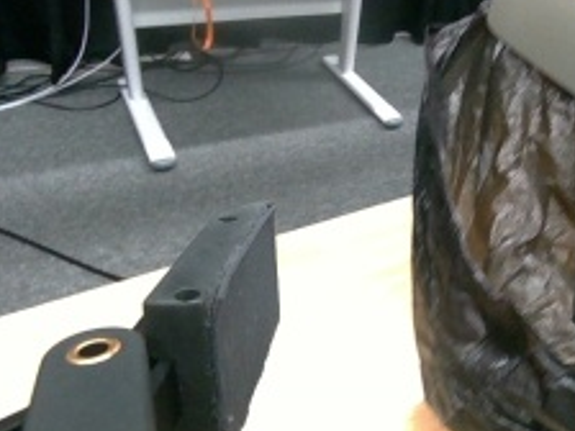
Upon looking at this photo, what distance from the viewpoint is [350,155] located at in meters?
1.690

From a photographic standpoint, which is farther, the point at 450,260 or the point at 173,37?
the point at 173,37

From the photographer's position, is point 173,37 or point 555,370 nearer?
point 555,370

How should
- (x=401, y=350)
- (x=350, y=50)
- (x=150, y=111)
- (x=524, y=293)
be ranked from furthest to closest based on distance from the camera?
(x=350, y=50), (x=150, y=111), (x=401, y=350), (x=524, y=293)

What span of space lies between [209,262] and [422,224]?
136 mm

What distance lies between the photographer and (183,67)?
2047mm

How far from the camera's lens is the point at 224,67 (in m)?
2.068

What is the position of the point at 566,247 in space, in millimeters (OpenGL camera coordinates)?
(96, -11, -180)

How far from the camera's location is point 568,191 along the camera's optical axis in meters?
0.184

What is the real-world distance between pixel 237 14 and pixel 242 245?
1.878 meters

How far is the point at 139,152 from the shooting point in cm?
164.9

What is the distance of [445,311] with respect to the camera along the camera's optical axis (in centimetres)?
16.8

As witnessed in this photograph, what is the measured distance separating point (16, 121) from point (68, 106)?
0.149 meters

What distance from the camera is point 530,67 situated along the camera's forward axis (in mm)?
197

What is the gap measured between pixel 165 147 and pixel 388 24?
1194mm

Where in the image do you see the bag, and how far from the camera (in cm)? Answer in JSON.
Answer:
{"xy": [509, 252], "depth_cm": 17.7}

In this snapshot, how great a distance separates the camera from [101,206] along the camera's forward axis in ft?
4.837

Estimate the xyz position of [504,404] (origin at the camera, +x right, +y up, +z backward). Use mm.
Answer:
(63, -55, -155)
